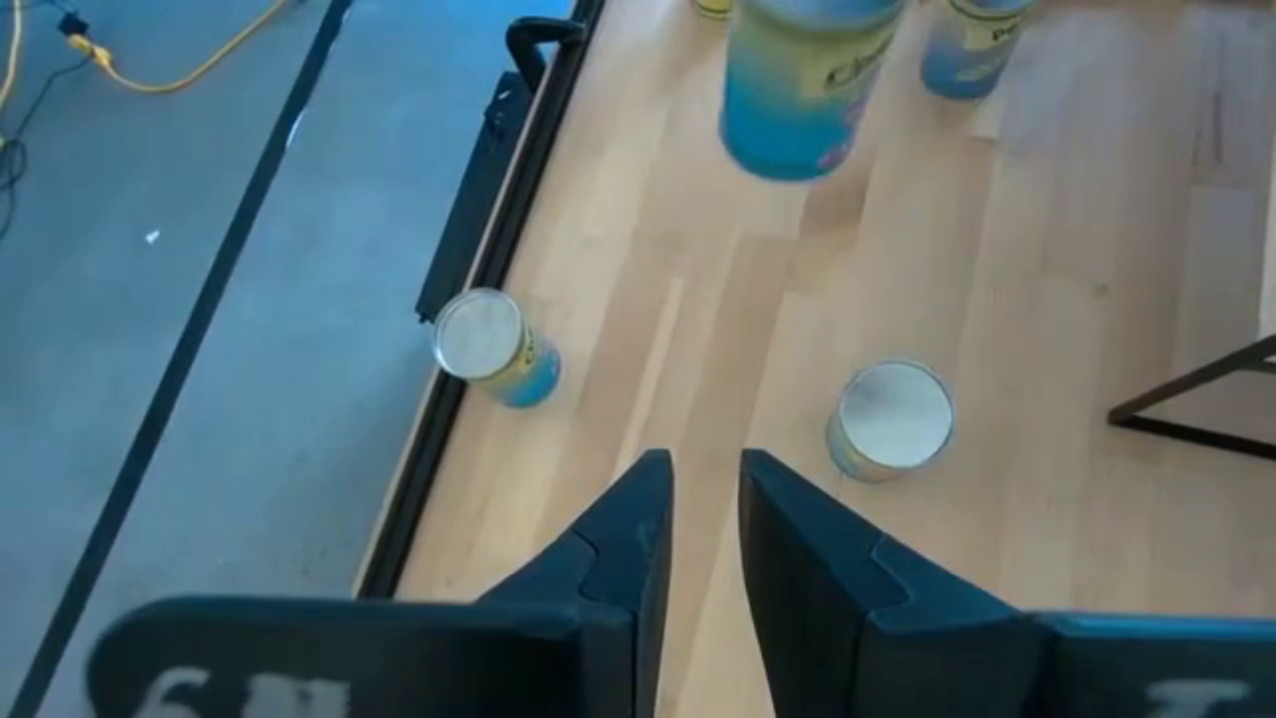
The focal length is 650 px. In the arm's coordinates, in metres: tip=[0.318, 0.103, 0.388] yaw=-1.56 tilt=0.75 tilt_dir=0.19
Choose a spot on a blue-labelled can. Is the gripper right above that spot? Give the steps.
Blue-labelled can: at (493, 352)
Spot straight below the gripper: (749, 593)
Gap right in the picture ≈ -0.166 m
Gap up in the picture ≈ 0.157 m
Picture right, in the arm's axes = (cos(yaw), sin(yaw)) = (cos(-1.56), sin(-1.56)) = (0.011, -1.000)
Picture up, in the arm's axes = (-sin(yaw), cos(yaw)) = (1.000, 0.011)
Move = gap right * picture right + gap up * picture up = -0.166 * (0.011, -1.000) + 0.157 * (1.000, 0.011) = (0.155, 0.168) m
Goal = tip + move = (0.318, 0.103) + (0.155, 0.168) = (0.473, 0.271) m
Distance to move = sqrt(0.155^2 + 0.168^2) = 0.229 m
Lined up (within 0.02 m)? 0.229 >= 0.02, so no
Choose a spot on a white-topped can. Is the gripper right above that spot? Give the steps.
White-topped can: at (888, 431)
Spot straight below the gripper: (749, 593)
Gap right in the picture ≈ 0.092 m
Gap up in the picture ≈ 0.088 m
Picture right, in the arm's axes = (cos(yaw), sin(yaw)) = (cos(-1.56), sin(-1.56)) = (0.011, -1.000)
Picture up, in the arm's axes = (-sin(yaw), cos(yaw)) = (1.000, 0.011)
Move = gap right * picture right + gap up * picture up = 0.092 * (0.011, -1.000) + 0.088 * (1.000, 0.011) = (0.089, -0.091) m
Goal = tip + move = (0.318, 0.103) + (0.089, -0.091) = (0.407, 0.012) m
Distance to move = sqrt(0.089^2 + (-0.091)^2) = 0.127 m
Lined up (within 0.02 m)? 0.127 >= 0.02, so no
